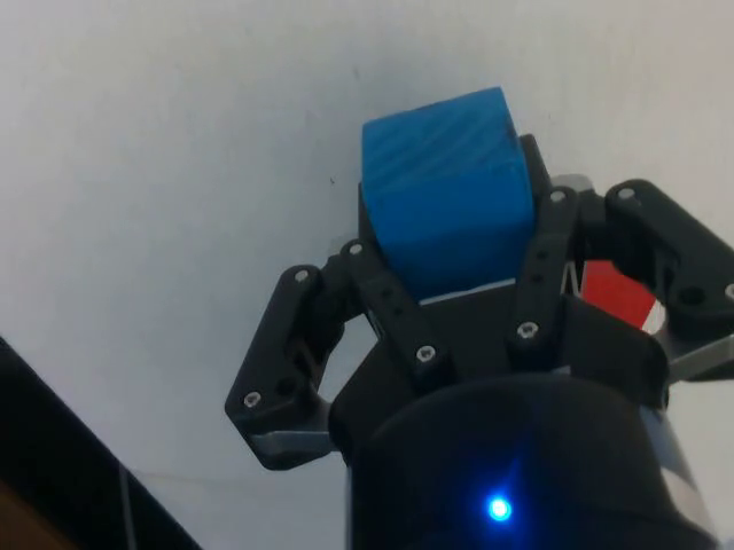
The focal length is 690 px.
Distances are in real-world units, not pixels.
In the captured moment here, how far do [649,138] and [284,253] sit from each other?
0.731 feet

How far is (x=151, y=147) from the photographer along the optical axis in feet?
1.316

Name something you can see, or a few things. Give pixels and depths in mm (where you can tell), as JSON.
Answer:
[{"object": "red cube", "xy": [615, 293], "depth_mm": 380}, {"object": "blue cube", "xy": [444, 195]}]

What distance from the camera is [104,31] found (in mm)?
357

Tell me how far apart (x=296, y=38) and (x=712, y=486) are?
0.482 meters

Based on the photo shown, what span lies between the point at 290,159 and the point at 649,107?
0.193 m

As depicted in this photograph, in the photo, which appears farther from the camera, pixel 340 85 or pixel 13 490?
pixel 13 490

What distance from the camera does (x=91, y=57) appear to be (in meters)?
0.368

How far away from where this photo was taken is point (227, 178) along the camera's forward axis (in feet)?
1.347

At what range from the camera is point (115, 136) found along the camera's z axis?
15.70 inches

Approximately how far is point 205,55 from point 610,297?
0.250 metres

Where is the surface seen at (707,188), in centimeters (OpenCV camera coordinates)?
(18.7, -5.5, 38.9)

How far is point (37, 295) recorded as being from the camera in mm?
491

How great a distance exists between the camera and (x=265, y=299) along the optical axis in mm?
475

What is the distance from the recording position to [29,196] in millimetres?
433

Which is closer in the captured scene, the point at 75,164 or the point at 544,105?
the point at 544,105

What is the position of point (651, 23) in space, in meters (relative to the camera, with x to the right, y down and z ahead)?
(0.133, -0.124, 0.332)

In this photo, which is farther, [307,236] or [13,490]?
[13,490]
